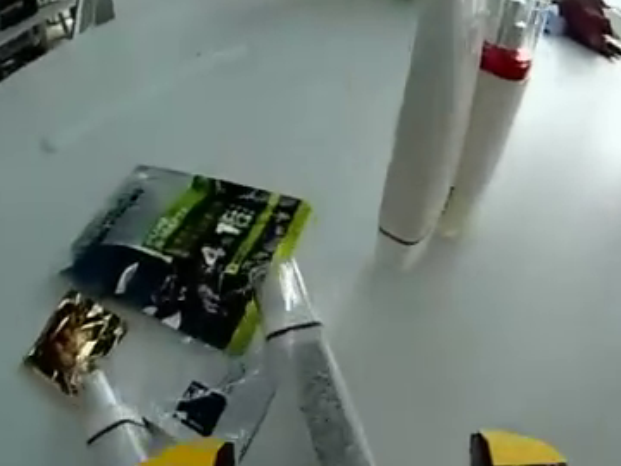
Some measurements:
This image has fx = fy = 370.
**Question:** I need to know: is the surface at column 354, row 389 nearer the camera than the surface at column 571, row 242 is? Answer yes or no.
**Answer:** yes

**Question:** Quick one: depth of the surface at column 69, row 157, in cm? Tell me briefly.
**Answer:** About 31.8 centimetres.

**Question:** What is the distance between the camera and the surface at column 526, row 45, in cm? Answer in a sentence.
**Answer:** The depth is 14.3 centimetres.

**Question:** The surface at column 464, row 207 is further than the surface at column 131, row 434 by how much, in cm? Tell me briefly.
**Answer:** 8.3 centimetres.

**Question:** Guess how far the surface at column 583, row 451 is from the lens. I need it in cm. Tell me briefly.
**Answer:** Roughly 13.3 centimetres from the viewpoint.

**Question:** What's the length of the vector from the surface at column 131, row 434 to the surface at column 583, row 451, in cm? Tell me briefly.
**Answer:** Just about 23.7 centimetres.

